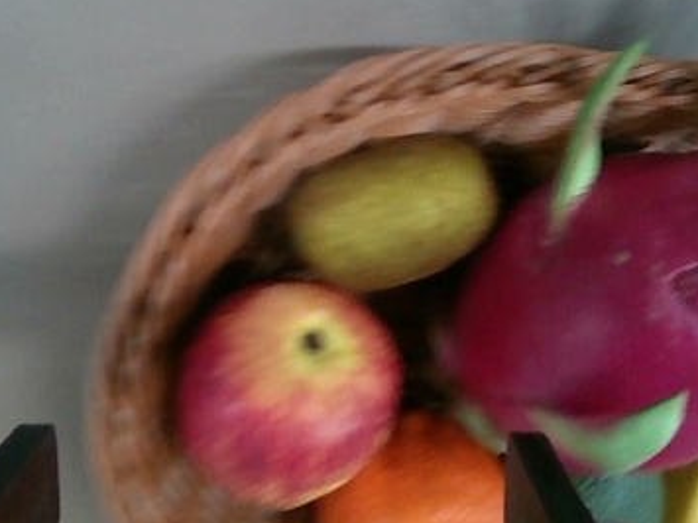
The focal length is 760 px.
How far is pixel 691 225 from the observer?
0.213 metres

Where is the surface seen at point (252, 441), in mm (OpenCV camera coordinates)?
(-29, 54, 236)

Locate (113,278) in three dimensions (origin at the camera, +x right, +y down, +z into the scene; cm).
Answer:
(-9.1, 0.6, 29.4)

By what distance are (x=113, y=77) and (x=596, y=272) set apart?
17.6 cm

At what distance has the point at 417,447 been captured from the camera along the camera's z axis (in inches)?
11.04

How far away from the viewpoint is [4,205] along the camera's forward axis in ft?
0.905

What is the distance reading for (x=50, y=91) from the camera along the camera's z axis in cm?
26.4

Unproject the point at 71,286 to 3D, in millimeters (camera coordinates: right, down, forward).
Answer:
(-106, 9, 292)

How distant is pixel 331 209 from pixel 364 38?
3.11 inches

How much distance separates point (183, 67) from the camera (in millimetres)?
269

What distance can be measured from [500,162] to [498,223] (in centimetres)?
2.3

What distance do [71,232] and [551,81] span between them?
180 millimetres

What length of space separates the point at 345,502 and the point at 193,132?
0.468 ft

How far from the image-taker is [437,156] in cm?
23.7

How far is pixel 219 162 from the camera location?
0.716ft

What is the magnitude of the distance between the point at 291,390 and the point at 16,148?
0.134 meters

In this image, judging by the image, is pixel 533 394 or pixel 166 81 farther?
pixel 166 81

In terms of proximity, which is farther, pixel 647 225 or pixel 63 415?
pixel 63 415

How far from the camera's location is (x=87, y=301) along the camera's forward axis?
0.969 feet

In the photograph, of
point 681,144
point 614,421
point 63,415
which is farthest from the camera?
point 63,415

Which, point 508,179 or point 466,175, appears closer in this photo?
point 466,175

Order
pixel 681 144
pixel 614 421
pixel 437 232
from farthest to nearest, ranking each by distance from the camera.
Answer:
1. pixel 681 144
2. pixel 437 232
3. pixel 614 421

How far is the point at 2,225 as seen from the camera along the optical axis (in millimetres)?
279
